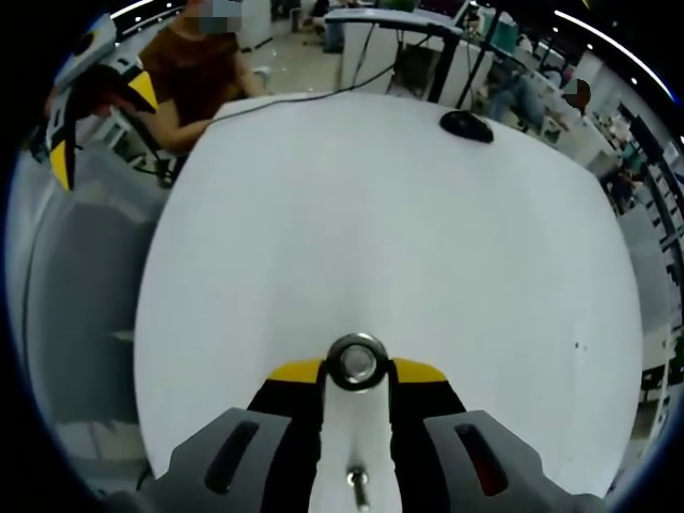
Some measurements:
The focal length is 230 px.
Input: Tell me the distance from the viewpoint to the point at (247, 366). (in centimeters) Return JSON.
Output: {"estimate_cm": 17}
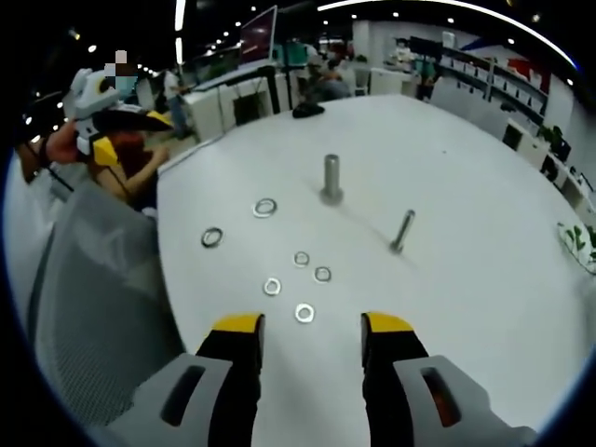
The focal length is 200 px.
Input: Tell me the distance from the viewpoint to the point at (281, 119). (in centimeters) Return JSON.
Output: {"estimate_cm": 53}
